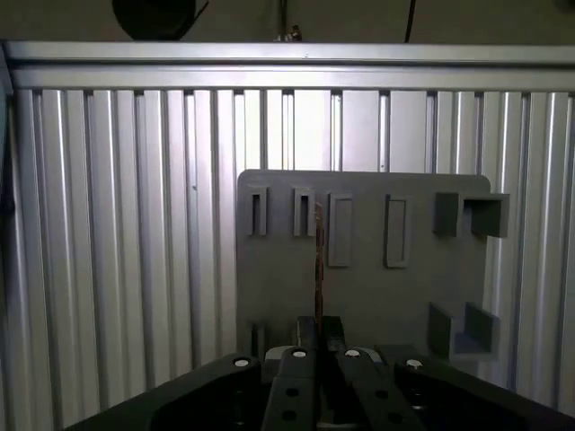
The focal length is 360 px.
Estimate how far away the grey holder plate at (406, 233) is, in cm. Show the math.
True span: about 20.5 cm
Edge pixels: (237, 257), (484, 268)
Span in pixels = sqrt((484 - 237)^2 + (268 - 257)^2) = 247 px
Distance from the camera = focal length * true span / span in pixels = 360 * 20.5 / 247 = 29.9 cm
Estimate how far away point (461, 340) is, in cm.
28.1
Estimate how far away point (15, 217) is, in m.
0.284
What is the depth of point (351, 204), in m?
0.283
